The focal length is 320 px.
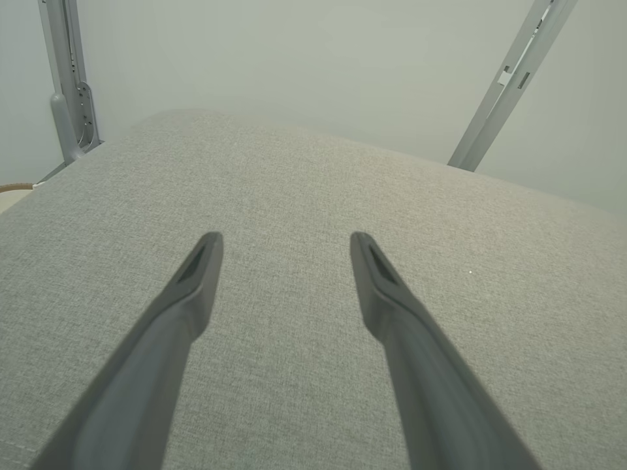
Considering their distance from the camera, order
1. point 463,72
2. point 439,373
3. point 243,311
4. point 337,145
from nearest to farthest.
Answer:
1. point 439,373
2. point 243,311
3. point 337,145
4. point 463,72

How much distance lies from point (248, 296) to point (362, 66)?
658 mm

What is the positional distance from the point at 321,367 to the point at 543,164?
2.838 ft

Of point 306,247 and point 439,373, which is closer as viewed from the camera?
point 439,373

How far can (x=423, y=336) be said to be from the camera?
71 mm

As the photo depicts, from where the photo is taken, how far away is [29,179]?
608 mm

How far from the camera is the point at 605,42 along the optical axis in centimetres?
65.2

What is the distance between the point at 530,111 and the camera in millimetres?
749

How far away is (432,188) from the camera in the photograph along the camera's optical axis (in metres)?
0.421

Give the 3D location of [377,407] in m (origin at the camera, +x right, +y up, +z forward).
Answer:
(0.039, -0.106, 0.203)

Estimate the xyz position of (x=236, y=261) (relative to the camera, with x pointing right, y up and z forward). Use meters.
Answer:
(-0.061, -0.021, 0.249)

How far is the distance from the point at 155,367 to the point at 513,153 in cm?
93.7

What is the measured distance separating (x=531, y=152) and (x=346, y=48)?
1.668 ft

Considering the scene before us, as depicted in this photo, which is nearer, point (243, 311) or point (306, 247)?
point (243, 311)

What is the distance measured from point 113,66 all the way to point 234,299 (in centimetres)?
82.1

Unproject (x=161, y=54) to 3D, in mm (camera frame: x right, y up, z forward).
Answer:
(-362, 435, 706)

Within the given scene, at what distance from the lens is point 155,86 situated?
0.753 metres

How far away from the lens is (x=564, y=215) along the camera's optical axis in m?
0.466

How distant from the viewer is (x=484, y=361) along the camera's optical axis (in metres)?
0.242

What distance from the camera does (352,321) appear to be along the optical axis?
0.779 feet

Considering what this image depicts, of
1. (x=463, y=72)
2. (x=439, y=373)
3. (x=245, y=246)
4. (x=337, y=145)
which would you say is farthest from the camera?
(x=463, y=72)

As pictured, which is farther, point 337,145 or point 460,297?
point 337,145

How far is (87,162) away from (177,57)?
1.720 feet
